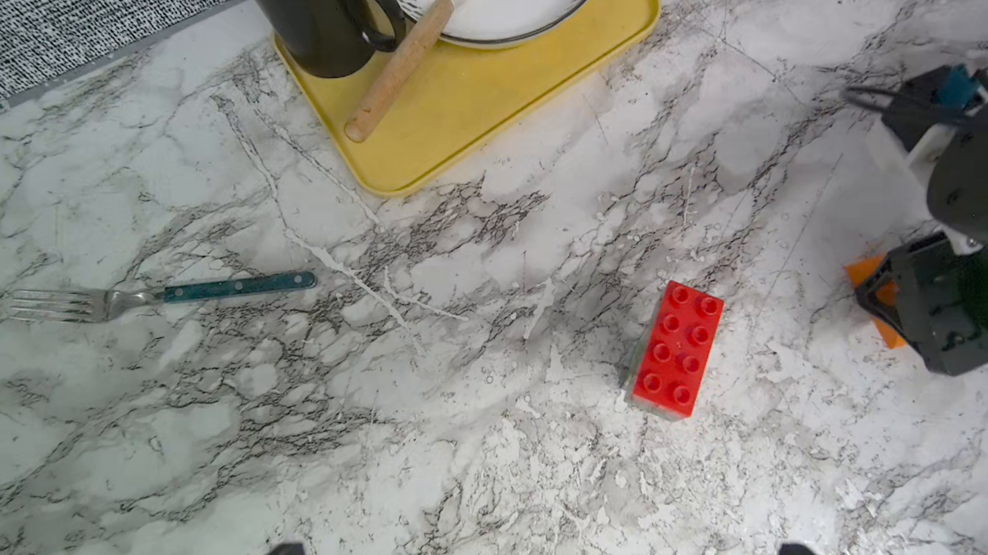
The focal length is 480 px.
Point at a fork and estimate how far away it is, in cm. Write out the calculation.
Location: (64, 306)
Edge pixels: (9, 309), (301, 289)
Apparent size = √((301 - 9)² + (309 - 289)²) = 293 px
True size ≈ 22.9 cm
Depth = focal length × true size / apparent size = 480 × 22.9 / 293 = 37.5 cm
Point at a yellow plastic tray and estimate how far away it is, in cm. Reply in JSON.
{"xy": [470, 91], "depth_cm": 40.8}
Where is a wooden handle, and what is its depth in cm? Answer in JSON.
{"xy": [423, 37], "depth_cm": 34.3}
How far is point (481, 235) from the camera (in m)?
0.375
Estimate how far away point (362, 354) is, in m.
0.353
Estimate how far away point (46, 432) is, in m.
0.344
